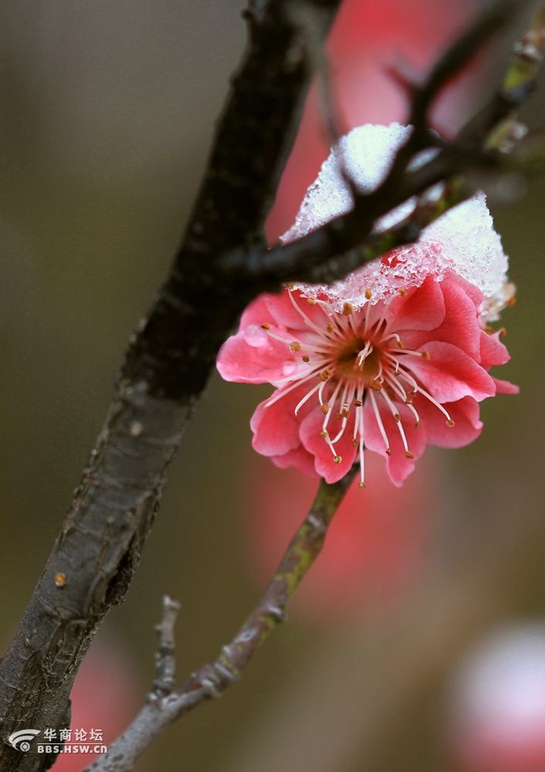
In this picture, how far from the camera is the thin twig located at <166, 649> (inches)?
4.6in
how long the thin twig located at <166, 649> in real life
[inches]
0.4in
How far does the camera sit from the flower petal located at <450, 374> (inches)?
4.1in
